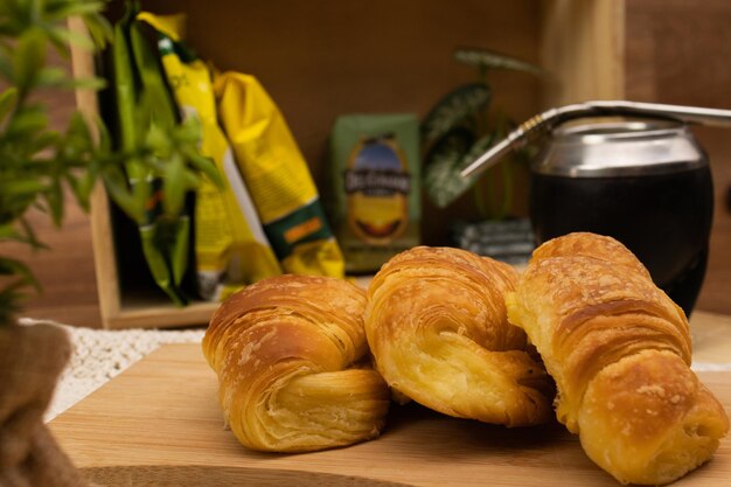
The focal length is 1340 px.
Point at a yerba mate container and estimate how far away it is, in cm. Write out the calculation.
Position in the image: (631, 194)
Endpoints: (547, 143), (708, 243)
Apparent size = √((708 − 547)² + (243 − 143)²) = 190 px
Physical size ≈ 10.7 cm
Depth = focal length × physical size ÷ apparent size = 1340 × 10.7 ÷ 190 = 75.5 cm
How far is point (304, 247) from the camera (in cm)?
97.0
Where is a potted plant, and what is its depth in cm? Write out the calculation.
Position in the image: (471, 141)
Endpoints: (466, 48), (487, 254)
Apparent size = √((487 − 466)² + (254 − 48)²) = 207 px
Physical size ≈ 15.8 cm
Depth = focal length × physical size ÷ apparent size = 1340 × 15.8 ÷ 207 = 102.3 cm
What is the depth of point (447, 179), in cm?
101.4
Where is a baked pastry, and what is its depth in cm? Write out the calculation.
Position in the image: (617, 360)
Endpoints: (551, 241), (682, 474)
Apparent size = √((682 − 551)² + (474 − 241)²) = 267 px
Physical size ≈ 11.5 cm
Depth = focal length × physical size ÷ apparent size = 1340 × 11.5 ÷ 267 = 57.7 cm
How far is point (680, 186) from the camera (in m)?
0.754
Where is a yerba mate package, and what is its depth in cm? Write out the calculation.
Position in the image: (375, 187)
Endpoints: (371, 271), (377, 115)
Apparent size = √((377 − 371)² + (271 − 115)²) = 156 px
Physical size ≈ 11.8 cm
Depth = focal length × physical size ÷ apparent size = 1340 × 11.8 ÷ 156 = 101.4 cm
